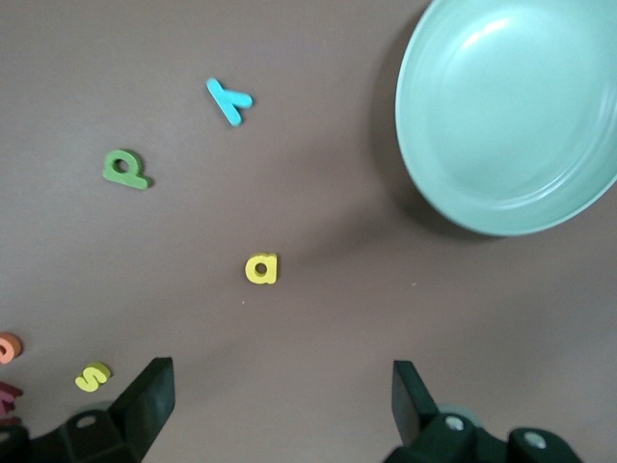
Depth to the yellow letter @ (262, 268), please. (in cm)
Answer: About 31.0 centimeters.
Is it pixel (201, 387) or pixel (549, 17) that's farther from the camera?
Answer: Pixel (201, 387).
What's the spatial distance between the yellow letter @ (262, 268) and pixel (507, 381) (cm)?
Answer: About 26.4 centimeters.
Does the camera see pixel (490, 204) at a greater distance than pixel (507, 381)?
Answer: No.
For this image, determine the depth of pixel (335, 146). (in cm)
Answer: About 28.9 centimeters.
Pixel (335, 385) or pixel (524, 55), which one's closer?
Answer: Pixel (524, 55).
